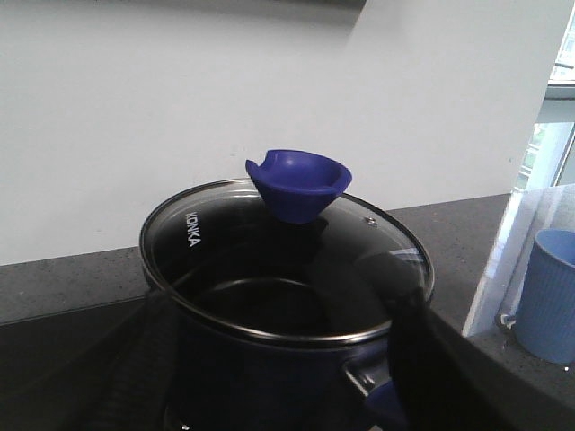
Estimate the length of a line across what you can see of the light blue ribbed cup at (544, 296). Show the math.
Physical size: about 11.8 cm
Endpoints: (544, 230), (544, 358)
Size in pixels = 358 - 230 = 128 px
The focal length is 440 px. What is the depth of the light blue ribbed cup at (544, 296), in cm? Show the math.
Distance = focal length * physical size / size in pixels = 440 * 11.8 / 128 = 40.6 cm
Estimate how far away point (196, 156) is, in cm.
49.2
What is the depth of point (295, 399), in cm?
20.8
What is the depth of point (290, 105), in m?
0.518
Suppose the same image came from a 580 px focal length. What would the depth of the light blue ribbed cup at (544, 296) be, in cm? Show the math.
Distance = focal length * physical size / size in pixels = 580 * 11.8 / 128 = 53.5 cm
